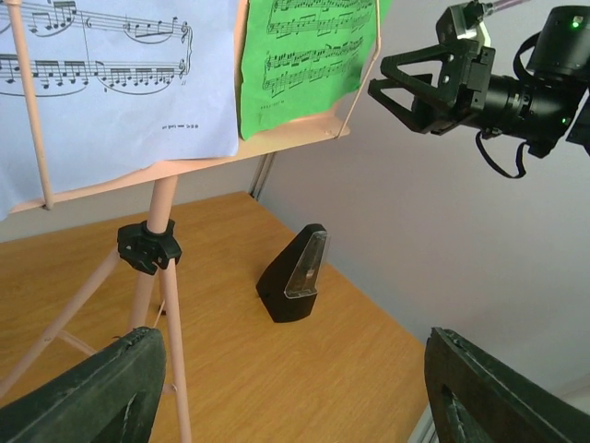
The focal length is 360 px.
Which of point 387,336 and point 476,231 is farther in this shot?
point 387,336

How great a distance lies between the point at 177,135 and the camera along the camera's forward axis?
205 millimetres

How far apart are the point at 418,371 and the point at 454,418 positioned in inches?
29.58

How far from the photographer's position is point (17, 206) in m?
0.146

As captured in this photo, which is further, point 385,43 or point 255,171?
point 255,171

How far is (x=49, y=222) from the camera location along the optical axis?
2.211ft

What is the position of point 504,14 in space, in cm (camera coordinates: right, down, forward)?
(37.0, -35.6, 62.2)

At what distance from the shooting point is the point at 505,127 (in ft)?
1.231

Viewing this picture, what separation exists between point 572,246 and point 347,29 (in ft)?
1.952

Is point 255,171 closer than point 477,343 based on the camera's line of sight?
No

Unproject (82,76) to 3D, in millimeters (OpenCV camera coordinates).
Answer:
(-89, -60, 151)

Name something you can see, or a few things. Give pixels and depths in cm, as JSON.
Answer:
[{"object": "metronome", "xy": [295, 278], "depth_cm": 68.2}]

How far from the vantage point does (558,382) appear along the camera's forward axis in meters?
0.695

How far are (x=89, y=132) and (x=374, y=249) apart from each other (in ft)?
2.601

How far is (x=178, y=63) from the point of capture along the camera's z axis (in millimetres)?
191

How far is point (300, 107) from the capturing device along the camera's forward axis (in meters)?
0.327

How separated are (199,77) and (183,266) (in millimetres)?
588

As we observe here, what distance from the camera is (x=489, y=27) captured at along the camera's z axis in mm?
639
